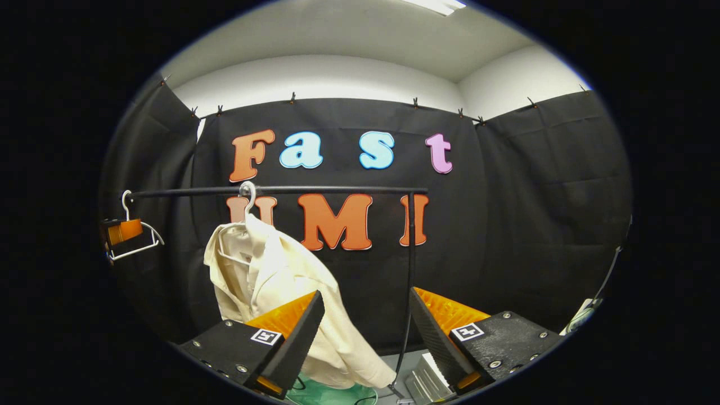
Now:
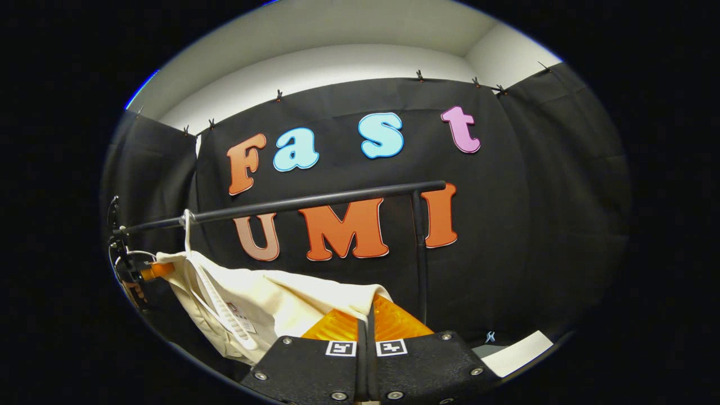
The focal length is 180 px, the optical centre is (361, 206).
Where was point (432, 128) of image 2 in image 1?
[417, 150]
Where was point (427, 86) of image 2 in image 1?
[420, 113]
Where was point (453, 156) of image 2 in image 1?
[429, 174]
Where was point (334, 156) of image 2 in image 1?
[336, 162]
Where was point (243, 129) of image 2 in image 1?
[253, 122]
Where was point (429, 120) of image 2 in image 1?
[415, 143]
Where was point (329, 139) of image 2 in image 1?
[334, 146]
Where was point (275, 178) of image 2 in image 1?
[279, 172]
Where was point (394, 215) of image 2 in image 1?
[378, 216]
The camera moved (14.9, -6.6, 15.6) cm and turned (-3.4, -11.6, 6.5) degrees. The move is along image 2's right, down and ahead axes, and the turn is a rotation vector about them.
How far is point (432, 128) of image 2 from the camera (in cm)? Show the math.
In image 1: (417, 150)
Lens distortion: too large to triangulate
Estimated depth ≈ 79.7 cm
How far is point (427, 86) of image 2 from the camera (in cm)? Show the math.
In image 1: (420, 113)
Lens distortion: too large to triangulate
Estimated depth ≈ 78.6 cm
